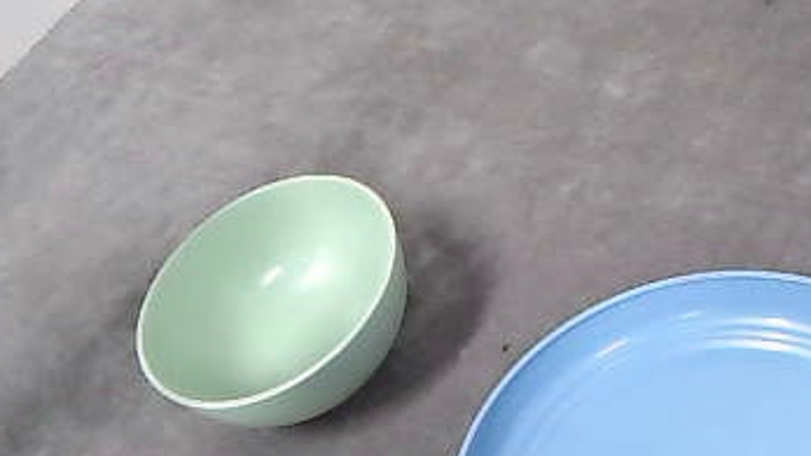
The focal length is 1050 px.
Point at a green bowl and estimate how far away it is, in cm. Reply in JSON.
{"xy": [272, 312], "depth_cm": 54.9}
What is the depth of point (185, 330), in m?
0.533
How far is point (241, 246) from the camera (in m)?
0.555
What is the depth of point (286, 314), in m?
0.547
